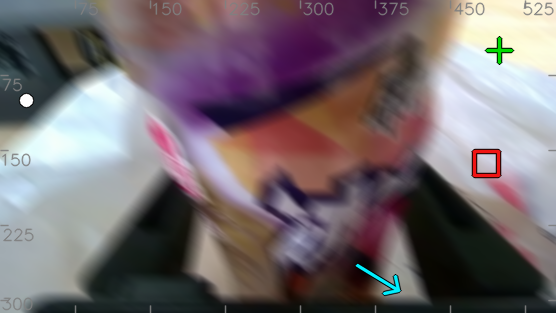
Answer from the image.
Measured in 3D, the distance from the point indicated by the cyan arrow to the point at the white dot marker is 53.5 cm.
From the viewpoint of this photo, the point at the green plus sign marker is 31.5 cm away.
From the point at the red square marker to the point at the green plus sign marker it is 22.7 cm.
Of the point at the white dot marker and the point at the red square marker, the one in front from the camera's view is the point at the red square marker.
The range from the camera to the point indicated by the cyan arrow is 15.6 cm.
